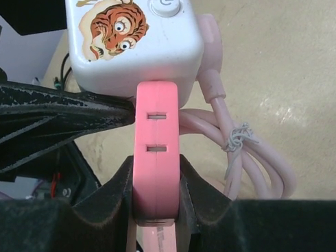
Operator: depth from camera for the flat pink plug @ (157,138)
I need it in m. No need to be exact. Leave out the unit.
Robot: 0.11
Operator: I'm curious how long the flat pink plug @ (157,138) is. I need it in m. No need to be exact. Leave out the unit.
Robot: 0.05
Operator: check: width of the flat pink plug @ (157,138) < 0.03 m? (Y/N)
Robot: Y
